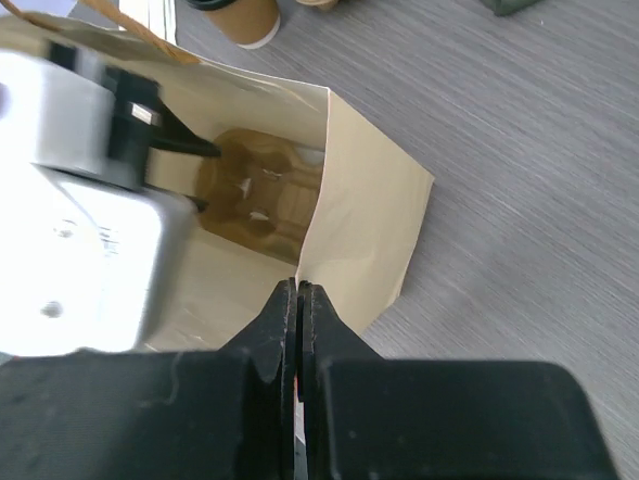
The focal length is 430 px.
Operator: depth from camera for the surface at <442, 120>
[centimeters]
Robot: 40.3 centimeters
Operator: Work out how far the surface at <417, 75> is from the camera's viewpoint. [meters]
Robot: 0.418 meters
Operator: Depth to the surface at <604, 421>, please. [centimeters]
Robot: 32.6 centimeters
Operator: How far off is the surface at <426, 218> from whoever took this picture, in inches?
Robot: 15.4 inches
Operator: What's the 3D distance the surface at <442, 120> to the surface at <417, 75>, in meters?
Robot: 0.054 meters
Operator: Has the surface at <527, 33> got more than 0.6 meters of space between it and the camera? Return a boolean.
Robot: false
